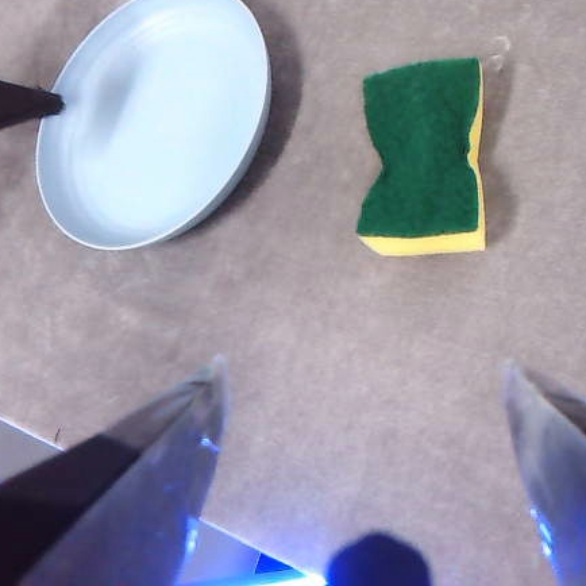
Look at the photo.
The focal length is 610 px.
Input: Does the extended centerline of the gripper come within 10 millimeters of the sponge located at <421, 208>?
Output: No.
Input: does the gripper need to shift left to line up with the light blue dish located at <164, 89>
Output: Yes.
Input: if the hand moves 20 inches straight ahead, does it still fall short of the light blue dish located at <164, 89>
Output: No.
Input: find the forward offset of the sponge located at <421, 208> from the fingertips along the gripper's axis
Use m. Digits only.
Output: 0.186
